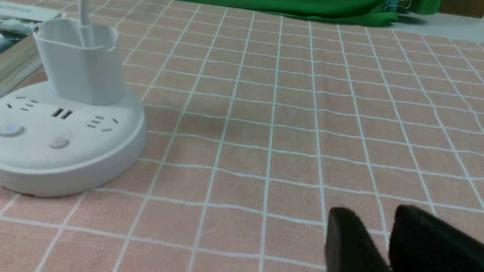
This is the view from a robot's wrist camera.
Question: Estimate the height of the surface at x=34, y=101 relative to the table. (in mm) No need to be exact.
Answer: 32

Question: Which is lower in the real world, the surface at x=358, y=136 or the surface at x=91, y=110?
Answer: surface at x=358, y=136

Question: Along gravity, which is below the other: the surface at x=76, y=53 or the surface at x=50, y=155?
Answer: surface at x=50, y=155

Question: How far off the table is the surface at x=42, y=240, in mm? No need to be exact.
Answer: 0

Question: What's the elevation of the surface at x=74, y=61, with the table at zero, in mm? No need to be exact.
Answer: 74

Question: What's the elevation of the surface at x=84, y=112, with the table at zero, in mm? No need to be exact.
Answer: 32

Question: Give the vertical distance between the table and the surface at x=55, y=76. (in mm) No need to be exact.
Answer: 55

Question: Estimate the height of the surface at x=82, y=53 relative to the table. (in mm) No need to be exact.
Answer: 82

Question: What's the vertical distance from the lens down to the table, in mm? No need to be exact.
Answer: 224

